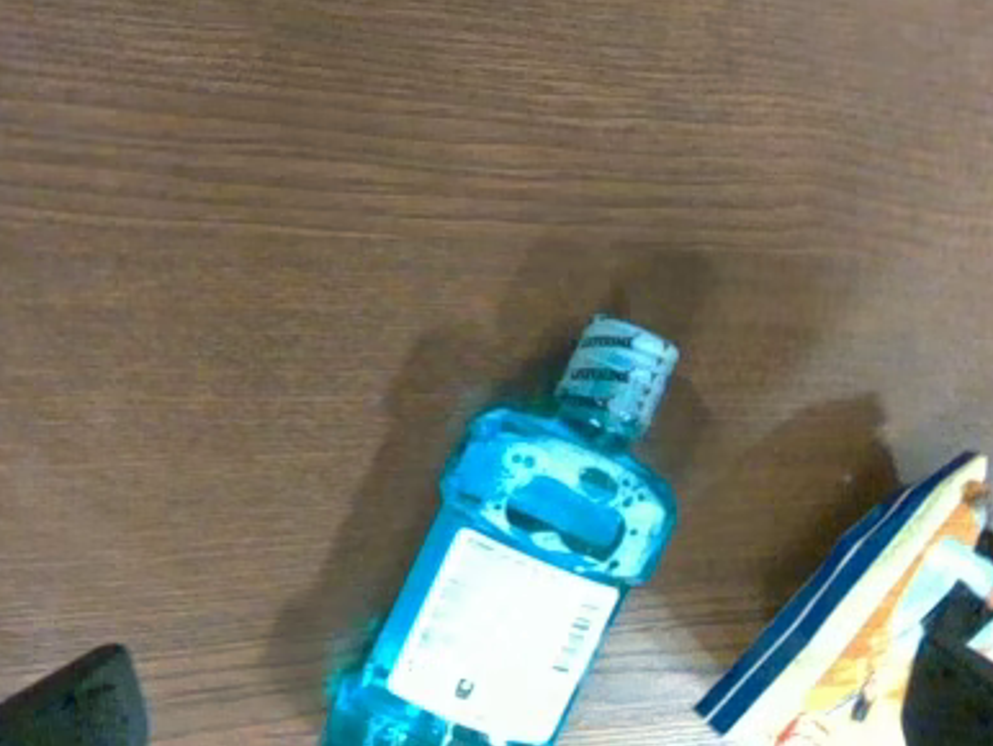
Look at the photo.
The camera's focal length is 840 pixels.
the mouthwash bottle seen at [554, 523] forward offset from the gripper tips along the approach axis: 14.5 centimetres
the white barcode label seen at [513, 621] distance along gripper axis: 13.2 centimetres
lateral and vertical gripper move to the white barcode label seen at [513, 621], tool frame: Left 0.5 centimetres, down 10.6 centimetres
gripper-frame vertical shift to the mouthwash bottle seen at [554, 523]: Down 7.8 centimetres
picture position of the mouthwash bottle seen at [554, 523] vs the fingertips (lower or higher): Higher
